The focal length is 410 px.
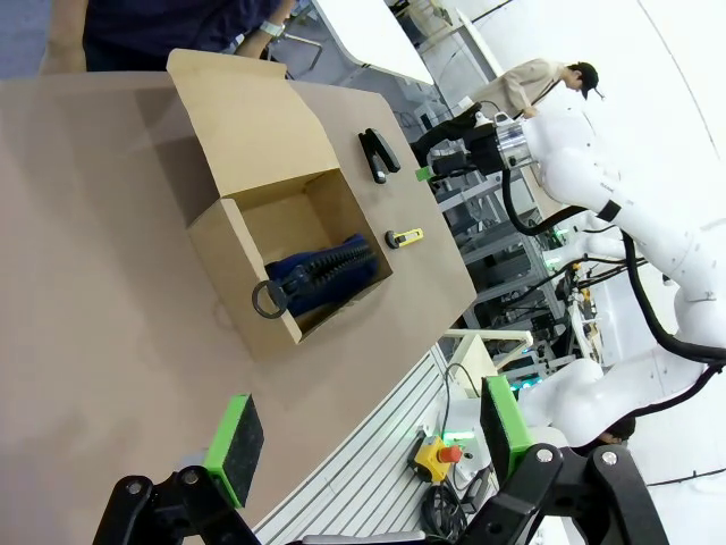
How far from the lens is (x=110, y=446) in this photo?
0.320 m

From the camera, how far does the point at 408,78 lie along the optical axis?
1.247 meters

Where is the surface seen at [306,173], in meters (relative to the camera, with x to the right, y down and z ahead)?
(-0.078, -0.143, 0.545)

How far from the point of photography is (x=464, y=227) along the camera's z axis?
2.991m

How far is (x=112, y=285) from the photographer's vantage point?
1.239 feet

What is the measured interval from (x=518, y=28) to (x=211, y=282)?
408.9cm

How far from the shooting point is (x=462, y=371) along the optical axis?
3.727ft

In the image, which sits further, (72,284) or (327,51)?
(327,51)

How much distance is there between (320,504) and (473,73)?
12.343 feet

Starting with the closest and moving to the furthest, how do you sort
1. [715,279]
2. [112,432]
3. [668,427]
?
[112,432]
[715,279]
[668,427]

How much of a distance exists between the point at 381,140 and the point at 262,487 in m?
0.698

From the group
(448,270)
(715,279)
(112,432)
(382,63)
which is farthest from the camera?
(382,63)

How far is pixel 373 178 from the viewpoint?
839 millimetres

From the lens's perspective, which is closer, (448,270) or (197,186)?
(197,186)

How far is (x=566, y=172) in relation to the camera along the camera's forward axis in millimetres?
622

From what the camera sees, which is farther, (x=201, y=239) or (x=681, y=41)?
(x=681, y=41)

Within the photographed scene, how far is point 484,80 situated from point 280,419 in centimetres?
369.3

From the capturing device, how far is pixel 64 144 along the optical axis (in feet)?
1.192

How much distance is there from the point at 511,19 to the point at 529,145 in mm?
3671

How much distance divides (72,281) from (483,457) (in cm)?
92.9

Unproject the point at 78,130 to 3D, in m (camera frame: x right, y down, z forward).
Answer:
(-0.336, -0.175, 0.382)

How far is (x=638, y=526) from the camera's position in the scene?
0.063m

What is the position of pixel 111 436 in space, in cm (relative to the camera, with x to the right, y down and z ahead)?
(-24.3, 15.2, 32.6)
